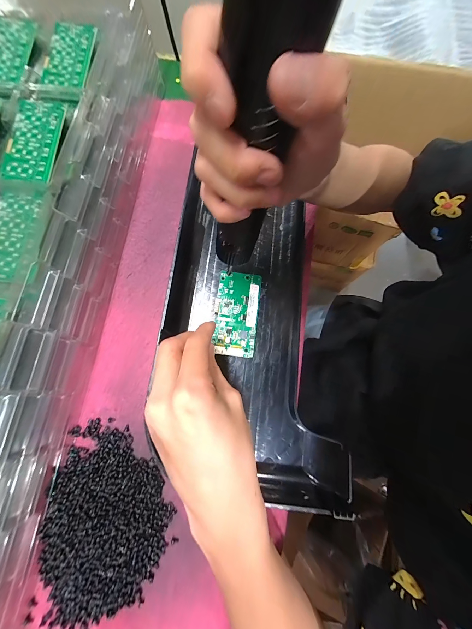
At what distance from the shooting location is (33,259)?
22.2 centimetres

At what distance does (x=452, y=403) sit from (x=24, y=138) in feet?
1.82

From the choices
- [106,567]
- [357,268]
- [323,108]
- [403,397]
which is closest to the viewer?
[323,108]

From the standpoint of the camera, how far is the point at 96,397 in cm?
25.0

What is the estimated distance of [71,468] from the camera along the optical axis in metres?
0.23

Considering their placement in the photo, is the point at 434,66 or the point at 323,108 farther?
the point at 434,66

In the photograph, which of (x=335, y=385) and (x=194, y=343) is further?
(x=335, y=385)

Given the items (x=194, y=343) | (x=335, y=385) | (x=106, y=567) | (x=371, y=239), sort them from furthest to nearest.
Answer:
(x=371, y=239), (x=335, y=385), (x=106, y=567), (x=194, y=343)

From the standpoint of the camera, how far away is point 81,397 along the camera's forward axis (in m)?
0.25

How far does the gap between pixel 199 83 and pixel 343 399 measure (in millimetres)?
413

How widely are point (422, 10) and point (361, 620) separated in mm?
892

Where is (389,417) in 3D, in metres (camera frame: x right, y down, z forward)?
(0.206, 0.139, 0.323)

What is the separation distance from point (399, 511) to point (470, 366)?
18.9 cm

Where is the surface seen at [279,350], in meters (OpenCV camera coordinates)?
(0.048, 0.040, 0.263)

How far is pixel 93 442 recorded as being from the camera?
0.24 meters

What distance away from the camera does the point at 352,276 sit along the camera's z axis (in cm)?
97.1

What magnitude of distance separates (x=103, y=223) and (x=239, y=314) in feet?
0.60

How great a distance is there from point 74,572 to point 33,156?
0.37 metres

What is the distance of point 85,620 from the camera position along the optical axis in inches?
7.94

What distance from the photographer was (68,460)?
23.5cm

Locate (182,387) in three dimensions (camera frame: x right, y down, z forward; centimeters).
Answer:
(-3.2, 4.3, 14.4)

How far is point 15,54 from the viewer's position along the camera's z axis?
0.27 metres

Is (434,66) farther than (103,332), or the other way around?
(434,66)
